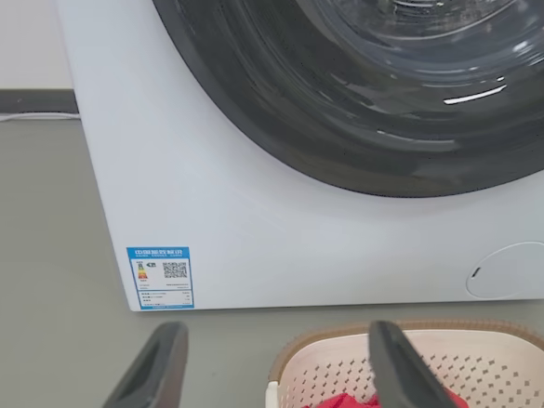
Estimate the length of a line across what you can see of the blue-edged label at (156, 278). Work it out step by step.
Physical size: about 6.3 cm
Edges: (134, 279), (191, 277)
Apparent size = sqrt((191 - 134)^2 + (279 - 277)^2) = 57 px
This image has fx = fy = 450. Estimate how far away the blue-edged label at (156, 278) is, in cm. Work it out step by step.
Distance from the camera = focal length * physical size / apparent size = 450 * 6.3 / 57 = 49.7 cm
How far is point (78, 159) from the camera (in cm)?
80.7
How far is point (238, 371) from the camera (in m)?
0.540
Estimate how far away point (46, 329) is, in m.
0.564
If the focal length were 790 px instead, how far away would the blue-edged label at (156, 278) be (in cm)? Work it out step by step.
Distance from the camera = focal length * physical size / apparent size = 790 * 6.3 / 57 = 87.3 cm
